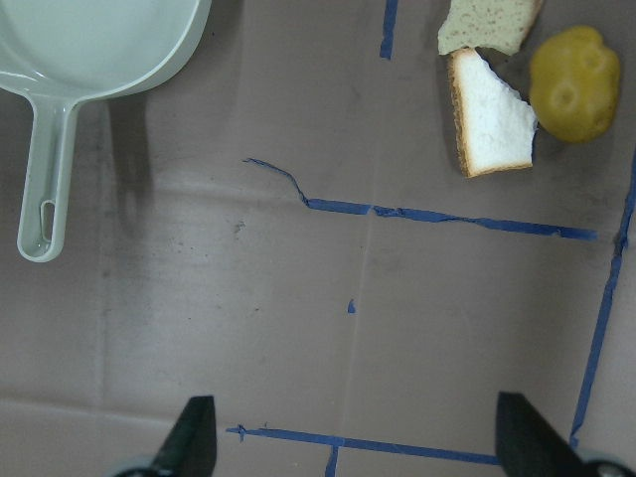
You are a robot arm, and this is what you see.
In a list sorted by increasing x-coordinate, would an object exactly at the image centre come before or after the pale green dustpan? Return JSON.

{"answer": "after"}

Suppose the pale green dustpan gets nudged to the left in the picture; would it end up more centred? Return JSON.

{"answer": "no"}

